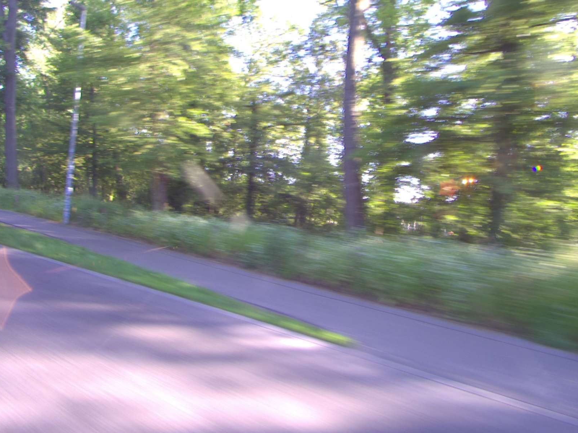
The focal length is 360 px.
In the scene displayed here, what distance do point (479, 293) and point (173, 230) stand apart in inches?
339

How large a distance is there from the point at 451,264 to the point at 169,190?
65.2ft

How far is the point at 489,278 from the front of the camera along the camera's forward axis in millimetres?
6854

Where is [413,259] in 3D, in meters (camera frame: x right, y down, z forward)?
(2.58, 0.86, 7.44)

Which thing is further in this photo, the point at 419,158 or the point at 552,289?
the point at 419,158

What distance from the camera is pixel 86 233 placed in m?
13.1

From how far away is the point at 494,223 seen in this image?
35.9 ft

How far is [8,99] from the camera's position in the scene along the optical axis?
20.4m

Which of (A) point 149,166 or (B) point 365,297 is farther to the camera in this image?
(A) point 149,166

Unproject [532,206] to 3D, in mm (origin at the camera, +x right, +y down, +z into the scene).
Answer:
(8580, -322, 12777)

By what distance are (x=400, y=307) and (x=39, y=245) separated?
29.6ft

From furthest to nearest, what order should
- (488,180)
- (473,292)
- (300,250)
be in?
(488,180) > (300,250) > (473,292)

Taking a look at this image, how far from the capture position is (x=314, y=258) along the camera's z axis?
8253mm

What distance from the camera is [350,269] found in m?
7.71

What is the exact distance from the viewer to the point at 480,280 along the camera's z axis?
7.09 m

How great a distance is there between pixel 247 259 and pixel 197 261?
150cm

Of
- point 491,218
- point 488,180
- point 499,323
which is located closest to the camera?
point 499,323

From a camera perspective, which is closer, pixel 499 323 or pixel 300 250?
pixel 499 323

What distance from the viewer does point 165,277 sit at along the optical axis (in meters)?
7.09

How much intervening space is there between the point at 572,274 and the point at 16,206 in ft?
77.7

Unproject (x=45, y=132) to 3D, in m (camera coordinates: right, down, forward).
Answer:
(-19.92, -6.57, 28.89)

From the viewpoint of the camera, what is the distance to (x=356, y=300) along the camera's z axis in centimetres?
727

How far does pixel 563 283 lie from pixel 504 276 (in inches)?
34.2
